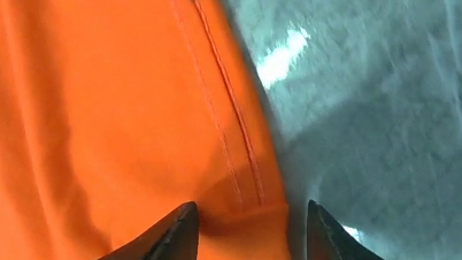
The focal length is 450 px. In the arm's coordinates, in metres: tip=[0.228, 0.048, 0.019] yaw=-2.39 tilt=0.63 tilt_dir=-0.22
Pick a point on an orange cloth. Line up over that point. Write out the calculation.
Orange cloth: pixel (75, 99)
Spot straight below the gripper: (261, 205)
Gap right in the image ≈ -0.077 m
Gap up in the image ≈ 0.031 m
Image right, in the arm's axes = (cos(yaw), sin(yaw)) = (cos(-2.39), sin(-2.39)) = (-0.731, -0.683)
Image up, in the arm's axes = (-sin(yaw), cos(yaw)) = (0.683, -0.731)
Move = gap right · image right + gap up · image up = -0.077 · (-0.731, -0.683) + 0.031 · (0.683, -0.731) = (0.077, 0.030) m
New position = tip + move = (0.228, 0.048) + (0.077, 0.030) = (0.305, 0.078) m
Distance to move = √(0.077² + 0.030²) = 0.083 m
Lined up before moving (within 0.02 m)? 0.083 ≥ 0.02, so no
